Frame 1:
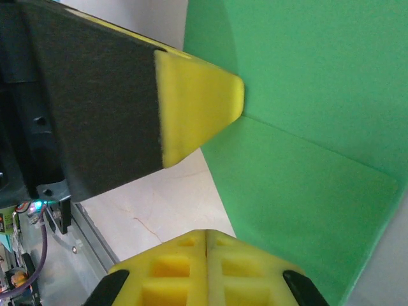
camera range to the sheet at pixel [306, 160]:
85 mm
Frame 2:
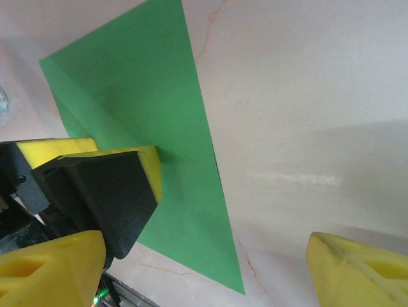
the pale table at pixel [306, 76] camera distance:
94 mm
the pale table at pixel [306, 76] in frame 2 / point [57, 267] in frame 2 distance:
102 mm
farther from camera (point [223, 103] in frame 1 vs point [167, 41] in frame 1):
Point [167, 41] in frame 1
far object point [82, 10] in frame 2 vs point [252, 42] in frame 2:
Point [82, 10] in frame 2
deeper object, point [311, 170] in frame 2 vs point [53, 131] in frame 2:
Point [53, 131] in frame 2
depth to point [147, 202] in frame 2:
144 mm
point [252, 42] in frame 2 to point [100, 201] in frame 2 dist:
100 mm
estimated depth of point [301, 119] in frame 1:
84 mm
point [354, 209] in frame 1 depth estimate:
77 mm
